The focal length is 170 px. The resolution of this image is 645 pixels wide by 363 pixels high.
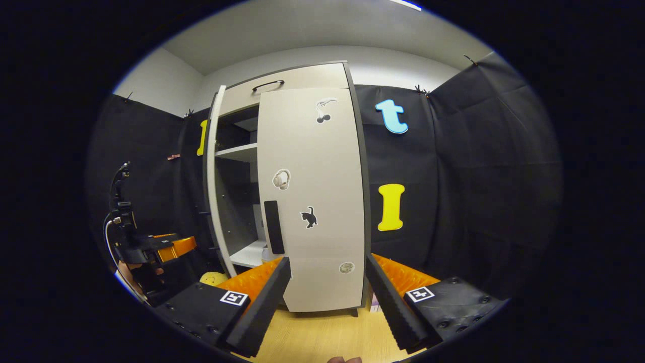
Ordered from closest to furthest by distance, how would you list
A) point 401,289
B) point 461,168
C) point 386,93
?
1. point 401,289
2. point 461,168
3. point 386,93

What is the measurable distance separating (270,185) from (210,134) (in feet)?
1.044

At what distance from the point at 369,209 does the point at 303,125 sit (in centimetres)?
30.8

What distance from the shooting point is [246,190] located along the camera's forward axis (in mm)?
695

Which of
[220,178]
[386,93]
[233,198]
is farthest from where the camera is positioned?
[386,93]

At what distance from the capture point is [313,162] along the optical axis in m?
0.409

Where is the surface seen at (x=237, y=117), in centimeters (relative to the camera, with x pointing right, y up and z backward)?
(-32.1, 28.8, -49.1)

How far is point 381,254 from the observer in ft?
3.119

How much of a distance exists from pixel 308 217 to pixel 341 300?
14.41 inches

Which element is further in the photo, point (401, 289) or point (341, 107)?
point (341, 107)

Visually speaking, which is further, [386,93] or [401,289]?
[386,93]

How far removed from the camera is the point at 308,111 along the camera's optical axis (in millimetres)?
403

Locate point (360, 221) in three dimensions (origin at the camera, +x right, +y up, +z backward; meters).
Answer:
(0.096, -0.108, -0.407)

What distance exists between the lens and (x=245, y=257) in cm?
50.9

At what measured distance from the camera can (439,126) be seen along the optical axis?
83.3 centimetres

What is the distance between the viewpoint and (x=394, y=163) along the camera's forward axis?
3.015 ft

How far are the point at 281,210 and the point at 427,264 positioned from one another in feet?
3.934

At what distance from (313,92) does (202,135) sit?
0.897m

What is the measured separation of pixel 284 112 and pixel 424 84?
1303mm

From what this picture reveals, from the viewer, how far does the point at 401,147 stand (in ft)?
2.972

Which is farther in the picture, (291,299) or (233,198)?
(233,198)

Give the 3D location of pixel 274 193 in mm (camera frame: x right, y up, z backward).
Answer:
(-130, -24, -411)

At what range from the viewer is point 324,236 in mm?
412
